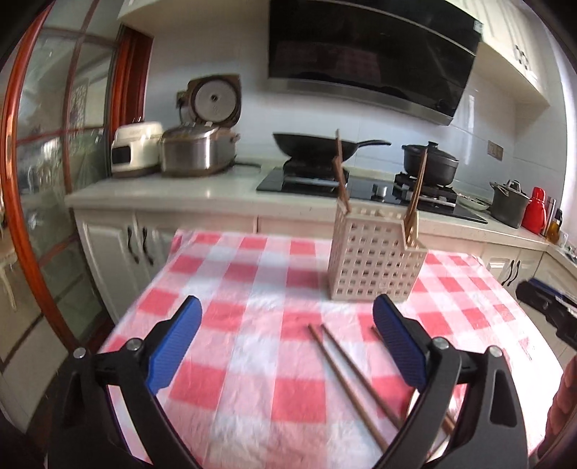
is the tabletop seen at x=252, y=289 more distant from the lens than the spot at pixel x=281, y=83 No
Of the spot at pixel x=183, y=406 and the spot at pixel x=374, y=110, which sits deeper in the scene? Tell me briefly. the spot at pixel x=374, y=110
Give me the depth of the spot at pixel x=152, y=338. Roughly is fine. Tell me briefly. Around 69 mm.
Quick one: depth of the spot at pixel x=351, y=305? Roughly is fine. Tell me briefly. About 335 mm.
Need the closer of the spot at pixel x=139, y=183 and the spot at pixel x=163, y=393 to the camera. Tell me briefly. The nearer one is the spot at pixel x=163, y=393.
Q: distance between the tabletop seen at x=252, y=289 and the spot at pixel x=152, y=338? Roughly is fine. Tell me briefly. My estimate is 294 mm.
